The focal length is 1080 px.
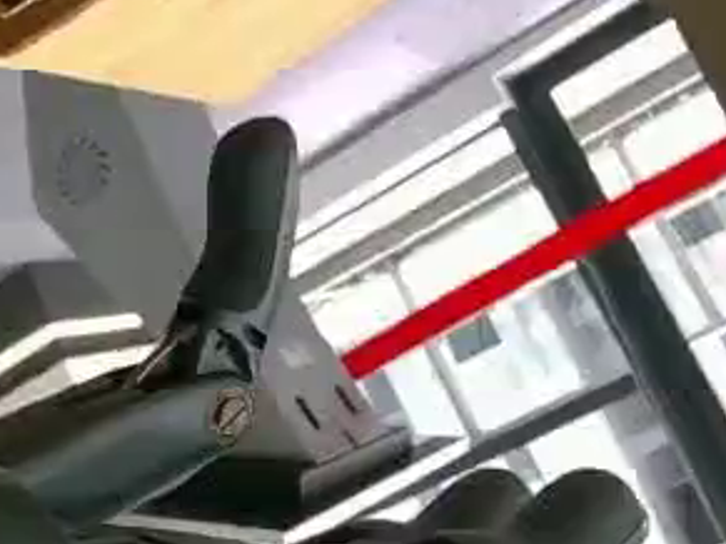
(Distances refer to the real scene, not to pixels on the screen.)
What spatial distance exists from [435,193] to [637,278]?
99.0 cm

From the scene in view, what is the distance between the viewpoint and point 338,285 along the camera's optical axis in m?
4.494

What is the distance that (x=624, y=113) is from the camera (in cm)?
419.3

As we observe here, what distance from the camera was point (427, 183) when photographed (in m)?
4.450

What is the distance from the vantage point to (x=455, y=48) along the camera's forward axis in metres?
3.737

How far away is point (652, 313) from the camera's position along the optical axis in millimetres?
3752

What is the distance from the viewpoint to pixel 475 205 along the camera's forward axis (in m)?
4.404

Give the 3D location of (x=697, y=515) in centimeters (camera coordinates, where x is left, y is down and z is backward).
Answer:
(-111.1, 80.1, -371.8)

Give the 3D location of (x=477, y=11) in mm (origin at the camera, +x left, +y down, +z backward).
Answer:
(-374, -858, -3482)

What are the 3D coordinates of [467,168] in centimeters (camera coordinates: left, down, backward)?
(-42.6, -43.2, -442.0)

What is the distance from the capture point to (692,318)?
12.284 ft

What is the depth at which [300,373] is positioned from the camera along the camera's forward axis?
4.929ft

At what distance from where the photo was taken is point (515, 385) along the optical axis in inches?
169.80
